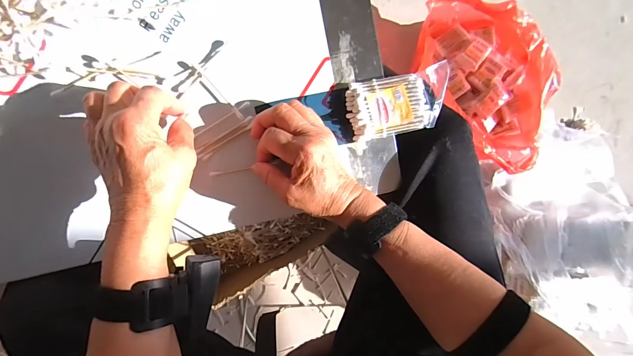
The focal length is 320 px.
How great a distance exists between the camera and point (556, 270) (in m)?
0.623

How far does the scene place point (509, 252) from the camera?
24.67 inches

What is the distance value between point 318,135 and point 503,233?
512 mm

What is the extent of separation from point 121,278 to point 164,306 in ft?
0.123

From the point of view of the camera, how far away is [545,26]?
89.1 centimetres

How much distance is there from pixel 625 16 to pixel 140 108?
128.6 centimetres

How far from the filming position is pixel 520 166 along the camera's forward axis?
25.84 inches

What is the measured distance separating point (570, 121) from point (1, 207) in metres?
1.204

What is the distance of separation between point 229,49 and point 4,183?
0.254 meters

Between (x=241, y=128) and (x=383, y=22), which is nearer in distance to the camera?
(x=241, y=128)

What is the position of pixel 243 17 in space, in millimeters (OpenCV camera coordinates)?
(-76, -166, 327)

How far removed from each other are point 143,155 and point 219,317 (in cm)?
67.0

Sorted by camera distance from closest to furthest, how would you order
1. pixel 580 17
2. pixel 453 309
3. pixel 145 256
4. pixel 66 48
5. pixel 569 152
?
pixel 145 256
pixel 453 309
pixel 66 48
pixel 569 152
pixel 580 17

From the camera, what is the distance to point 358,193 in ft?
1.046

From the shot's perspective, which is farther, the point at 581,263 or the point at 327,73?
the point at 581,263

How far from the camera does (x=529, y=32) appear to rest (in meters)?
0.680

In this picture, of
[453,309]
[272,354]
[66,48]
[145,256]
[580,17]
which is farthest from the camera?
[580,17]

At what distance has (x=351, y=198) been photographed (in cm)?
31.2

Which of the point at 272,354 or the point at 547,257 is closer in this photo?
the point at 272,354

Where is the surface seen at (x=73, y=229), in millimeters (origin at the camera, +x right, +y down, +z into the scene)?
(-245, 52, 320)

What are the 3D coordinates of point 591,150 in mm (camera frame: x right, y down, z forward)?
(648, -65, 746)

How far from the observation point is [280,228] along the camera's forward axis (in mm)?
718

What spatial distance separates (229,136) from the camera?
0.334 meters
